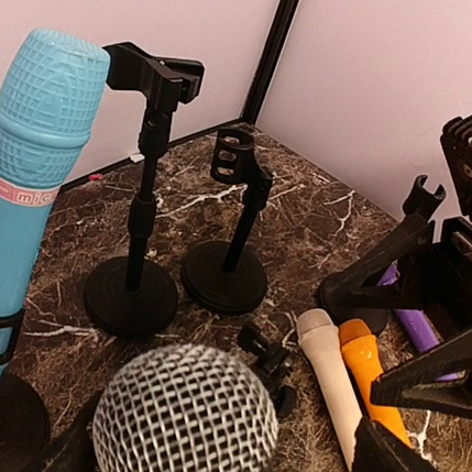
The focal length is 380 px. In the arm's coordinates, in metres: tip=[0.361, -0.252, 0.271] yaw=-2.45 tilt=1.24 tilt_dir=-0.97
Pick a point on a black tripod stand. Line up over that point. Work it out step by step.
Black tripod stand: pixel (130, 293)
Going straight down, the gripper lands at: (224, 448)
Offset right in the image: about -0.043 m
Offset up in the image: about 0.233 m
Image right, in the arm's axes = (cos(yaw), sin(yaw)) = (cos(-2.45), sin(-2.45)) = (-0.770, -0.638)
Image up, in the arm's axes = (-sin(yaw), cos(yaw)) = (0.638, -0.770)
Move = offset right * image right + offset up * image up = -0.043 * (-0.770, -0.638) + 0.233 * (0.638, -0.770) = (0.182, -0.152) m
New position = tip + move = (0.361, -0.252) + (0.182, -0.152) = (0.543, -0.404) m
Length of the move = sqrt(0.182^2 + (-0.152)^2) = 0.237 m
Already lined up (within 0.02 m)? 0.237 >= 0.02, so no
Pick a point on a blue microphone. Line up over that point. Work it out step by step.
Blue microphone: pixel (44, 109)
Going straight down, the gripper lands at: (224, 448)
Offset right in the image: about -0.076 m
Offset up in the image: about 0.096 m
Image right, in the arm's axes = (cos(yaw), sin(yaw)) = (cos(-2.45), sin(-2.45)) = (-0.770, -0.638)
Image up, in the arm's axes = (-sin(yaw), cos(yaw)) = (0.638, -0.770)
Move = offset right * image right + offset up * image up = -0.076 * (-0.770, -0.638) + 0.096 * (0.638, -0.770) = (0.120, -0.025) m
New position = tip + move = (0.361, -0.252) + (0.120, -0.025) = (0.481, -0.277) m
Length of the move = sqrt(0.120^2 + (-0.025)^2) = 0.123 m
Already lined up (within 0.02 m)? 0.123 >= 0.02, so no
